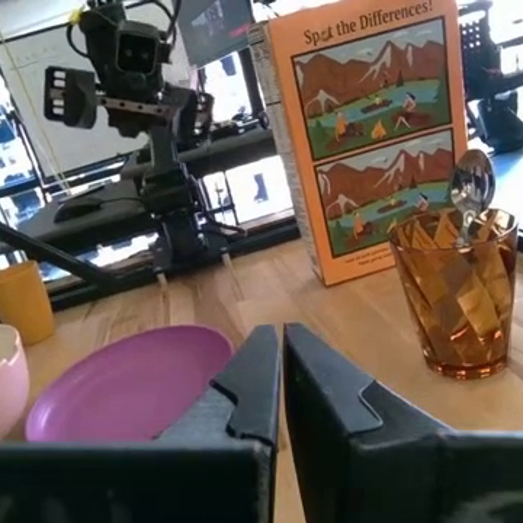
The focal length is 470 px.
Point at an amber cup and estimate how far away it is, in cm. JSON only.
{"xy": [459, 278], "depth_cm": 32.1}
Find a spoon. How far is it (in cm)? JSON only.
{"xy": [472, 188], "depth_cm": 35.7}
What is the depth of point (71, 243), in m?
1.05
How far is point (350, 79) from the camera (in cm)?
50.3
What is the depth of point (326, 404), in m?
0.07
